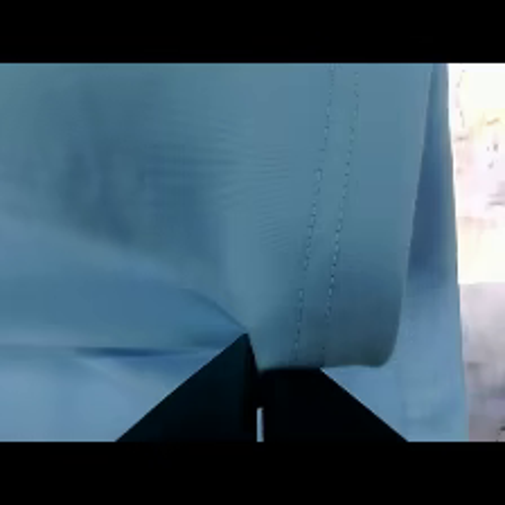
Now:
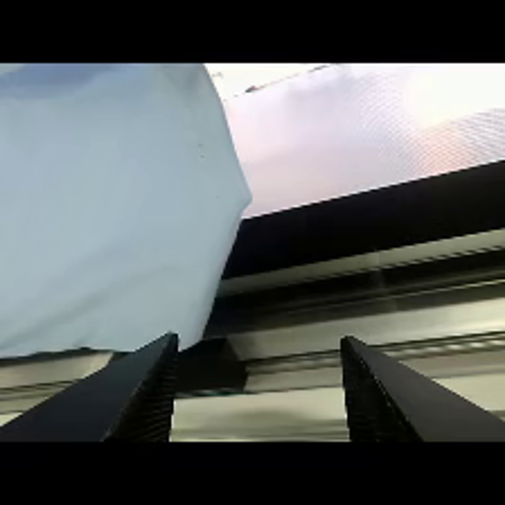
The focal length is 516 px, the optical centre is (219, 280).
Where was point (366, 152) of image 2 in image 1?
out of view
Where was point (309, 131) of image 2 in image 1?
out of view
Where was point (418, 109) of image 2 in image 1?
out of view
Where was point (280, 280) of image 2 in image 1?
out of view
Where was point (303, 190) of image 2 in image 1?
out of view
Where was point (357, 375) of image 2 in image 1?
on the gripper
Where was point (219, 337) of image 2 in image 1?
out of view
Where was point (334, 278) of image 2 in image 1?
out of view
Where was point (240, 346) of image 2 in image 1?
out of view
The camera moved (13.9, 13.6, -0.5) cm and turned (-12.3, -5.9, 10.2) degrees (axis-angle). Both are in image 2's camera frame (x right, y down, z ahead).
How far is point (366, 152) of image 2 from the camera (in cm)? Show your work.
Match in image 1: out of view, so can't triangulate
Estimated depth ≈ 27.2 cm
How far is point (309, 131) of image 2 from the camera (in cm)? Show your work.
Match in image 1: out of view, so can't triangulate
Estimated depth ≈ 27.2 cm
